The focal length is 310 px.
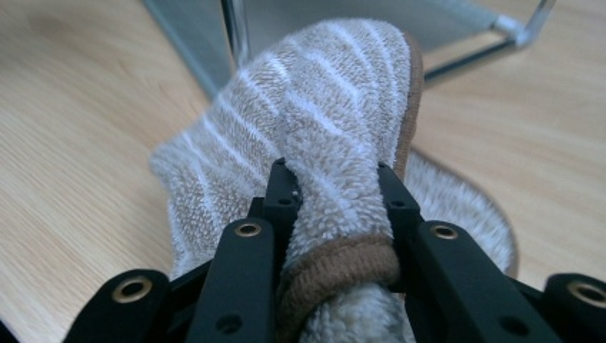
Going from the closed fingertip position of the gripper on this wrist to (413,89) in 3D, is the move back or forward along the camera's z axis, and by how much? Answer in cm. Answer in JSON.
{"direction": "forward", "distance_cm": 2.5}

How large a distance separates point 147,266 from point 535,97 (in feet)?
0.870

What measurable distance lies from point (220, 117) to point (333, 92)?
6.2cm

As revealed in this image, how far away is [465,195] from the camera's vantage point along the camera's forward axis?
159 millimetres

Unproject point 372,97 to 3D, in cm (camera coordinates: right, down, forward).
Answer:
(2.6, -2.8, 11.8)

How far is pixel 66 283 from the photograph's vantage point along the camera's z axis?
0.129 metres

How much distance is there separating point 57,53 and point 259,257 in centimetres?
27.6

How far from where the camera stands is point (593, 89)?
0.749ft

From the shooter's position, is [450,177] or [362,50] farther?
[450,177]

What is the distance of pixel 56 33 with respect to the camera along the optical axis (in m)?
0.259

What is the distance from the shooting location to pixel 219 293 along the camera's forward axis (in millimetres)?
55

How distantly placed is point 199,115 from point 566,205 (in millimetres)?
214

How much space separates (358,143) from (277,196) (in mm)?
30

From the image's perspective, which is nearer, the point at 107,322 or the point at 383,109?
the point at 107,322

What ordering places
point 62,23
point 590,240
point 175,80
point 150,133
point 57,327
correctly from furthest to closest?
point 62,23 > point 175,80 > point 150,133 > point 590,240 > point 57,327

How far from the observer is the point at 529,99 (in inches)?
8.58

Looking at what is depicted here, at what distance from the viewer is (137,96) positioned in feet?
0.687

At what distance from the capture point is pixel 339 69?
4.87 inches

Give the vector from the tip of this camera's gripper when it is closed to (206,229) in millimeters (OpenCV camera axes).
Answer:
(-44, 15, 1)

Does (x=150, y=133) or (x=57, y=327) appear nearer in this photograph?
(x=57, y=327)

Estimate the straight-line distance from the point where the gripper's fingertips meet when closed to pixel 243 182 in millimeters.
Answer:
34

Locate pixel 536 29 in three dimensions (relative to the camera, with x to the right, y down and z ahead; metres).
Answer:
(0.195, -0.118, 0.256)

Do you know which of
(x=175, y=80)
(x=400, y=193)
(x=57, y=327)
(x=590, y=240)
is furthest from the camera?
(x=175, y=80)

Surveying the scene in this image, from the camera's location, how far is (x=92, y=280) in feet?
0.426

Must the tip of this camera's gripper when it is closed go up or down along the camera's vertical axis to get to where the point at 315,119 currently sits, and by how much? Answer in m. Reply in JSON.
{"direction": "up", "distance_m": 0.024}

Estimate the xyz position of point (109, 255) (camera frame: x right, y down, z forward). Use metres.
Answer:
(-0.086, 0.037, 0.137)

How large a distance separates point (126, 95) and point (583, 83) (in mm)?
332
